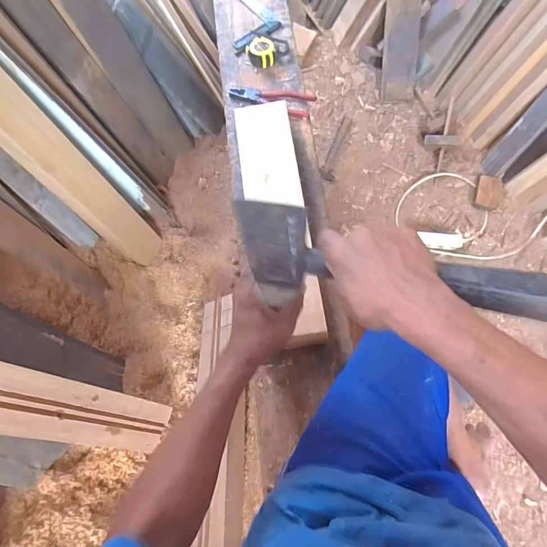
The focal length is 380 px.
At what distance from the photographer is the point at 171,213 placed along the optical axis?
127.4 centimetres

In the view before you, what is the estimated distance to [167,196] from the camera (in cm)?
129.8

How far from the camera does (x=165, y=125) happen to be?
1.253 m

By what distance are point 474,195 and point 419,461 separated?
116.0 cm

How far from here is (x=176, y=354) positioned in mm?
1004

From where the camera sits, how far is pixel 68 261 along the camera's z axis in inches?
37.02

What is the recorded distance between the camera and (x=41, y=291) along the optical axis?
0.842 metres

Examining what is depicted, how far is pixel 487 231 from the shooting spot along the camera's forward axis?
4.342ft

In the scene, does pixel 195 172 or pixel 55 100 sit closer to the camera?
pixel 55 100

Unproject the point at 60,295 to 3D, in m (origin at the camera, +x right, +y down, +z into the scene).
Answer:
(-0.499, 0.051, 0.881)

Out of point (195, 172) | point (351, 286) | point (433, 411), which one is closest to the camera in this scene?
point (351, 286)

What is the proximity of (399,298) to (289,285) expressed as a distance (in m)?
0.142

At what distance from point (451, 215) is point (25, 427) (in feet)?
4.425

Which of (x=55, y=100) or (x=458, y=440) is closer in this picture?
(x=458, y=440)

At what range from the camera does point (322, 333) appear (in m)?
0.585

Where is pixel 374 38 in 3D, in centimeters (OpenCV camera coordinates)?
(40.5, -93.9, 150.3)

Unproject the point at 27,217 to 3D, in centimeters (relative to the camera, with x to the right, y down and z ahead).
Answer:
(-59.2, -13.6, 90.4)

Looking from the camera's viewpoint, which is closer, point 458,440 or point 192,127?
point 458,440

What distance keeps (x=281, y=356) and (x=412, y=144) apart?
3.773ft

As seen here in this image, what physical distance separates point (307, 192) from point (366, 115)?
3.025 feet

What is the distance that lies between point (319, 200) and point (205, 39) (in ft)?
3.171

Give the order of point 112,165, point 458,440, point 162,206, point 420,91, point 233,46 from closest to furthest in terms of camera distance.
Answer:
point 458,440 < point 233,46 < point 112,165 < point 162,206 < point 420,91

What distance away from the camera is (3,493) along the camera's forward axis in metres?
0.711
